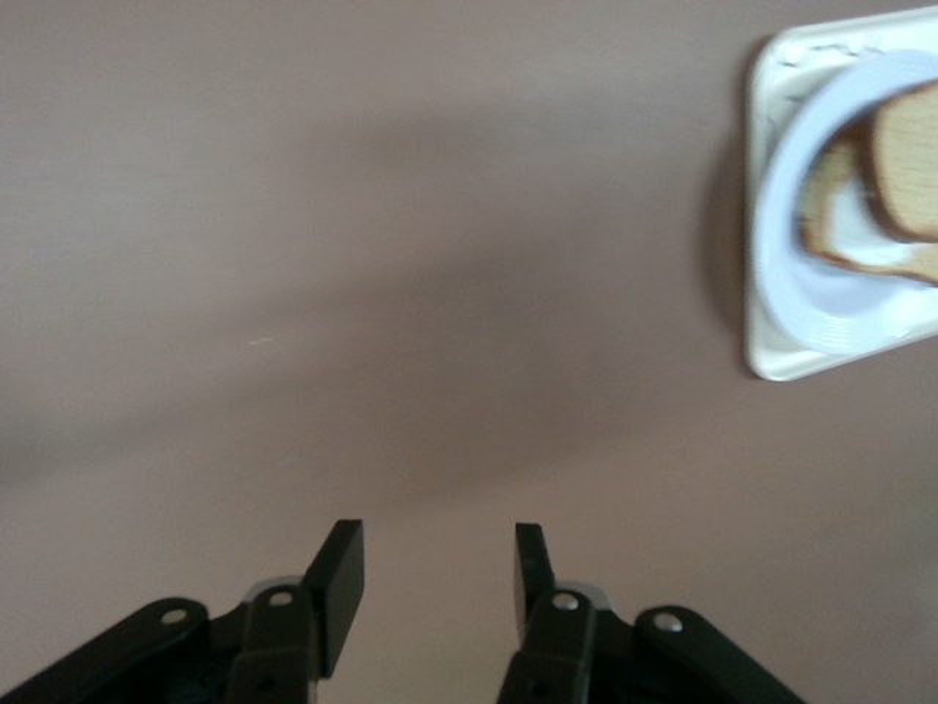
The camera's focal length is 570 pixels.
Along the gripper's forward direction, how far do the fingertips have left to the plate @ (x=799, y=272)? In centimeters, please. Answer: 30.6 cm ahead.
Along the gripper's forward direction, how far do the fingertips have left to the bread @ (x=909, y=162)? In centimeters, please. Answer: 24.3 cm ahead.
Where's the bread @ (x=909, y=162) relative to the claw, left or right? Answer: Right, no doubt.
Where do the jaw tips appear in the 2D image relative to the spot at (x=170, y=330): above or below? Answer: In the 2D image, the jaw tips are below the spot at (x=170, y=330).
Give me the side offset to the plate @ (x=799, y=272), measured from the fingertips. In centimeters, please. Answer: It's 27.5 cm right.
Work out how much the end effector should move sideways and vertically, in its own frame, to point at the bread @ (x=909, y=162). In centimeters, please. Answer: Move 31.1 cm right and 17.7 cm up.
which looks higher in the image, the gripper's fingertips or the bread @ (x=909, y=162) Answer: In the image, the bread @ (x=909, y=162) appears higher than the gripper's fingertips.
